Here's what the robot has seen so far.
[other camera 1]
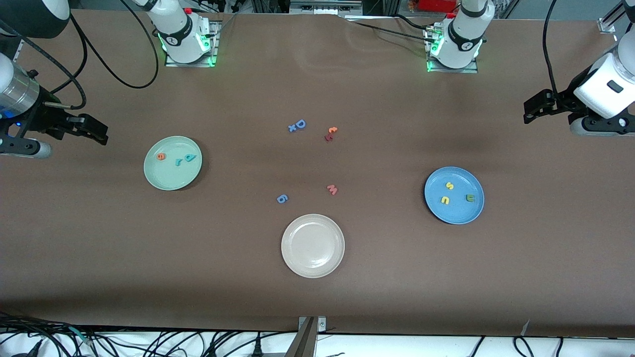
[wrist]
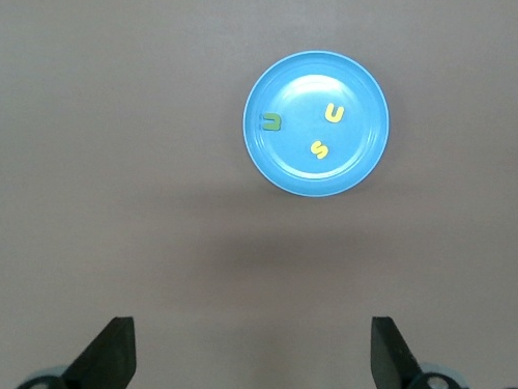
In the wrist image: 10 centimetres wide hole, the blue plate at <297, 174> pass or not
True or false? false
